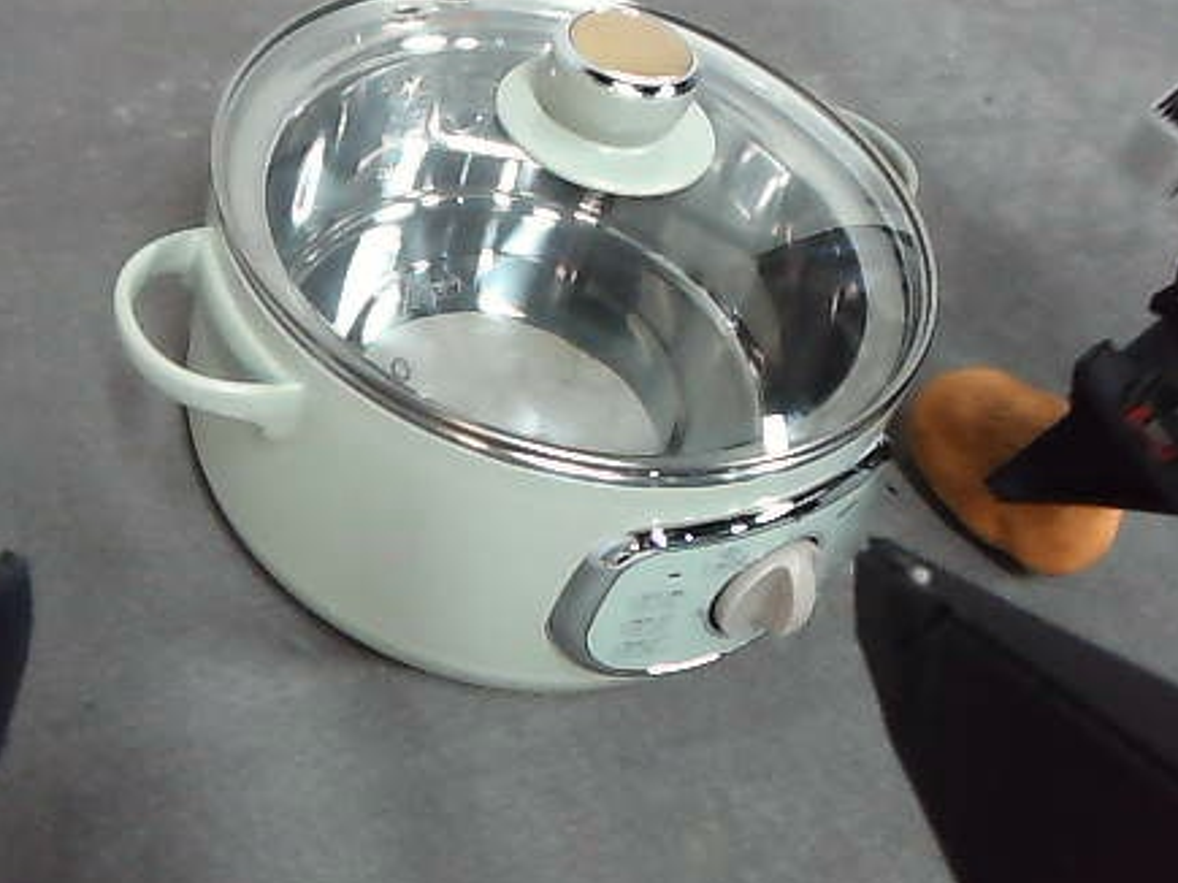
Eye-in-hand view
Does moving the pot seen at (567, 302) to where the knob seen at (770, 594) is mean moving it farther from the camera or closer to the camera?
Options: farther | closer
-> closer
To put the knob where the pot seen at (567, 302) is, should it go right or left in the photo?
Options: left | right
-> left
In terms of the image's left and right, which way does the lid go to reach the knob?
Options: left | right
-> right
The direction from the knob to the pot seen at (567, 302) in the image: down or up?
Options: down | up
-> up
